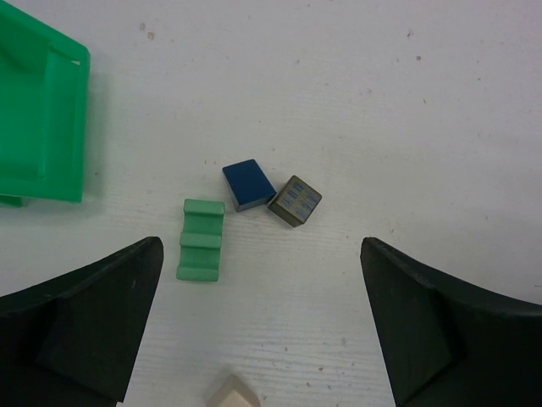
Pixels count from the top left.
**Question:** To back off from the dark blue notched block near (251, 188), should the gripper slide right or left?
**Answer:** Right.

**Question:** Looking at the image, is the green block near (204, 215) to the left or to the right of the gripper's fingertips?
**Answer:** Left.

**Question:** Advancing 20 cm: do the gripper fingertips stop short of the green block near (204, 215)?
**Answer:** Nope.

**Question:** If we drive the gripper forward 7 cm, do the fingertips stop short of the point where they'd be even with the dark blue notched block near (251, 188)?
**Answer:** Yep.

